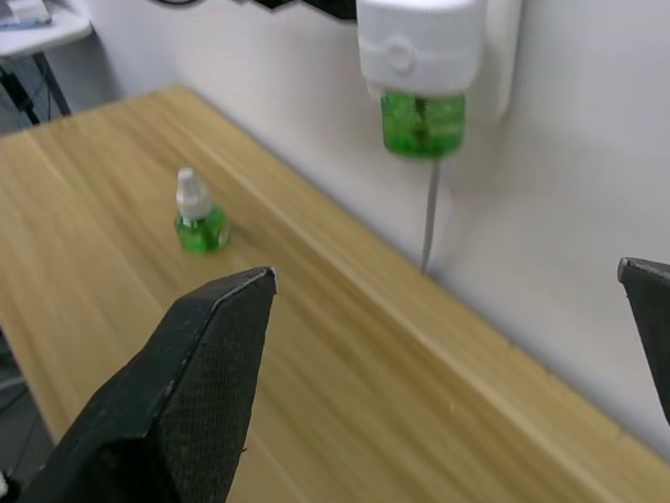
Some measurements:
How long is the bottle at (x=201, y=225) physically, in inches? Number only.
3
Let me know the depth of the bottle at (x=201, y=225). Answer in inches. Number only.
19
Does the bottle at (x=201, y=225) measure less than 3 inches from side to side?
Yes.
